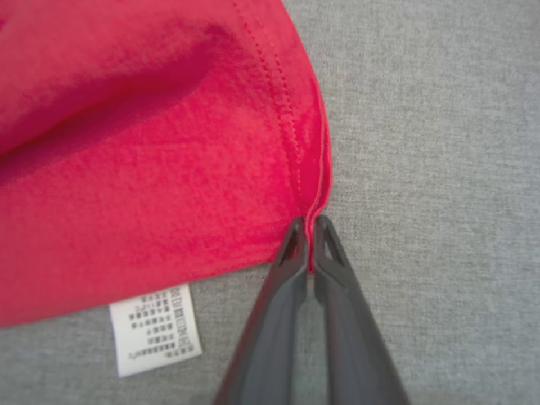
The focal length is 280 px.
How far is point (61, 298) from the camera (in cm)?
8.6
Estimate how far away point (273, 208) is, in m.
0.095
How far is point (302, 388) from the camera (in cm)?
8.9
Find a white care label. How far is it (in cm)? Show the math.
Position in the image: (154, 329)
Edges: (114, 341), (195, 319)
Apparent size = √((195 - 114)² + (341 - 319)²) = 84 px
Physical size ≈ 2.7 cm
Distance = focal length · physical size / apparent size = 280 · 2.7 / 84 = 9.0 cm
